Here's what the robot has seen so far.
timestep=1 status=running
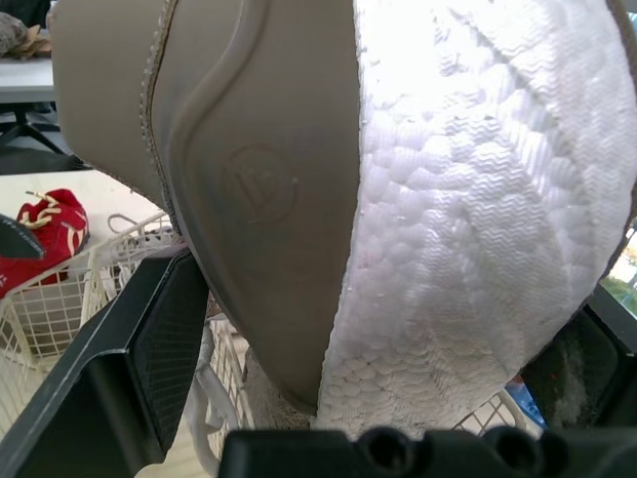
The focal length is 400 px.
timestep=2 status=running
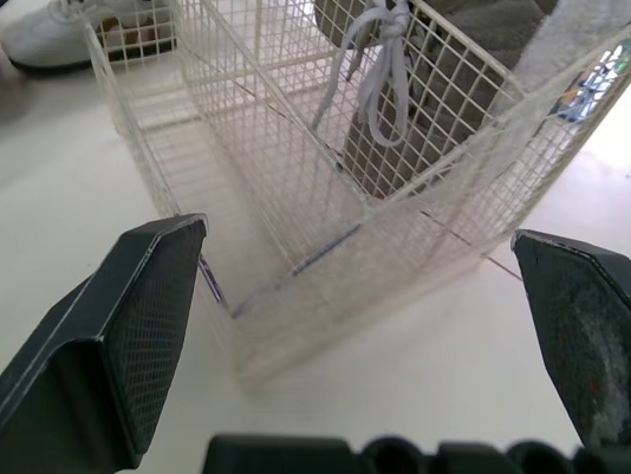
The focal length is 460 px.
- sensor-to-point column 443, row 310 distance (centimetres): 29
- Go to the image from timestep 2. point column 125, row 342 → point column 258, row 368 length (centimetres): 21
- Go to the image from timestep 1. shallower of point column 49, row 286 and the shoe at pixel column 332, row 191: shoe at pixel column 332, row 191
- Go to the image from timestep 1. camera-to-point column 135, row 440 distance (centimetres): 7
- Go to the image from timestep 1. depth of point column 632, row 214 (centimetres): 6
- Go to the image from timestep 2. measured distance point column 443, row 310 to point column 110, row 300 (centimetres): 26
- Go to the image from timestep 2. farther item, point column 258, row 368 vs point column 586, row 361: point column 258, row 368
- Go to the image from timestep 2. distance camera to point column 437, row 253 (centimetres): 30
